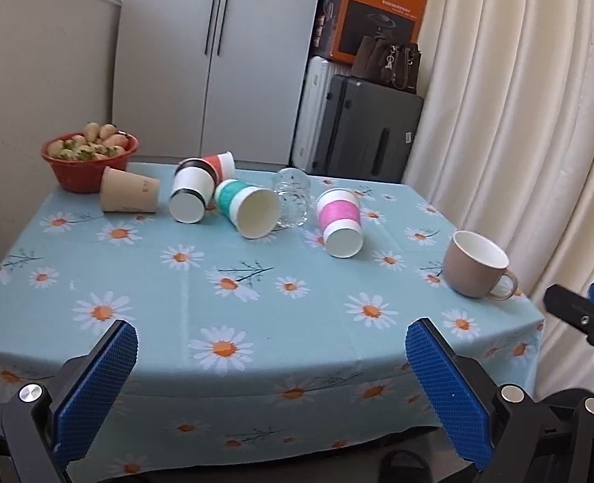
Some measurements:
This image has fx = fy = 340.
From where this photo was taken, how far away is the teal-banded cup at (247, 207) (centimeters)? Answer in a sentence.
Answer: From where the picture was taken, the teal-banded cup at (247, 207) is about 45.7 cm away.
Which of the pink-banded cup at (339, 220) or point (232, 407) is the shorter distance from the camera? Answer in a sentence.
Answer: Of the pink-banded cup at (339, 220) and point (232, 407), nearest the camera position is point (232, 407).
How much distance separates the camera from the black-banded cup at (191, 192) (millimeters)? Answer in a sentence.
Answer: The black-banded cup at (191, 192) appears at a camera distance of 458 mm.
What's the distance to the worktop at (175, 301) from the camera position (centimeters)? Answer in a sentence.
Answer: In camera coordinates, the worktop at (175, 301) has a depth of 34.3 cm.
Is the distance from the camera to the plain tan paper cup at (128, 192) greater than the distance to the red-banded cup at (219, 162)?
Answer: no
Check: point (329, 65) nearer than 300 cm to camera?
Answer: yes
